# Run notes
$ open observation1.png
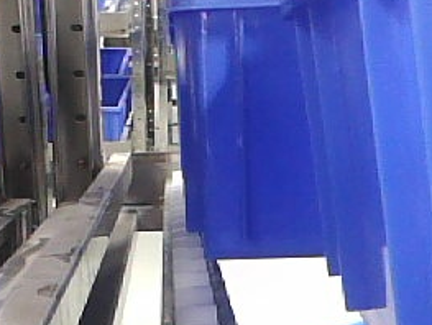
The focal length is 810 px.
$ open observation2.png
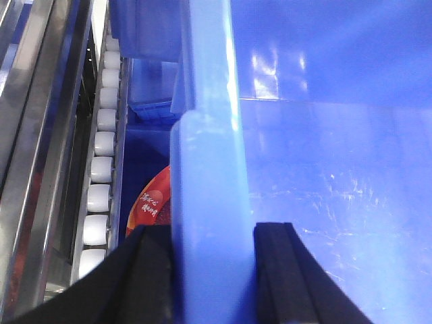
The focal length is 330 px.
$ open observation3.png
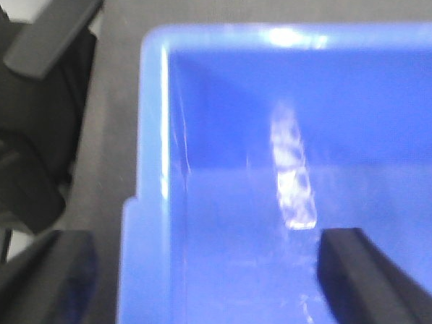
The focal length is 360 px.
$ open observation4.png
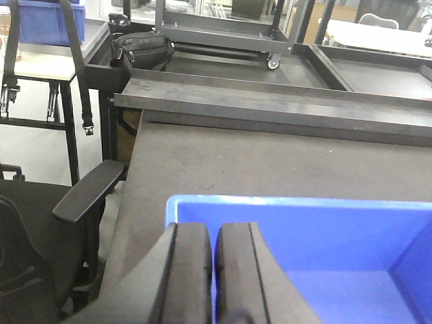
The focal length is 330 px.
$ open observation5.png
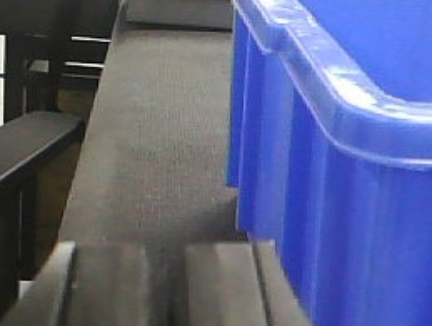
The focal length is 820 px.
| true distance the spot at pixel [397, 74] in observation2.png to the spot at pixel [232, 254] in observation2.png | 27.6 cm |
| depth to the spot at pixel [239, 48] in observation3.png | 22.6 cm |
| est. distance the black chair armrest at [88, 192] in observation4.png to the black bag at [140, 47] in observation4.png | 65.3 cm |
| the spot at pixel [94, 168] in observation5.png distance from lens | 65.3 cm |
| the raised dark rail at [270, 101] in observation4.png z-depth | 114.0 cm |
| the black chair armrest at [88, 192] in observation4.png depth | 93.3 cm |
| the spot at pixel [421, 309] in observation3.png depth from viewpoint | 7.4 cm |
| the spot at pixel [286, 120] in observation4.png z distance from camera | 100.3 cm |
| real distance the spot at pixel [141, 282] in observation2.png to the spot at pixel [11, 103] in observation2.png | 36.6 cm |
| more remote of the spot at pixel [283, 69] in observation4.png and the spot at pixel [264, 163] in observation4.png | the spot at pixel [283, 69] in observation4.png |
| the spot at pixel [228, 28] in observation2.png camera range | 11.8 cm |
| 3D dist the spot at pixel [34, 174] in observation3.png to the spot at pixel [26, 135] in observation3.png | 8.9 cm |
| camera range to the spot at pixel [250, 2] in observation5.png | 41.5 cm |
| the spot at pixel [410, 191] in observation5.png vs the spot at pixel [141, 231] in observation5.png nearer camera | the spot at pixel [410, 191] in observation5.png |
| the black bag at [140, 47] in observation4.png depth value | 132.1 cm |
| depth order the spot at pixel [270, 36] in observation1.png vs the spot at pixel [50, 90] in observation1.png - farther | the spot at pixel [50, 90] in observation1.png |
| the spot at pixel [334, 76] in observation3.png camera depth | 24.9 cm |
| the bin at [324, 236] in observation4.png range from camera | 53.0 cm |
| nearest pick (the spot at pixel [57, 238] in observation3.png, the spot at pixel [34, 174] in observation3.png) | the spot at pixel [57, 238] in observation3.png |
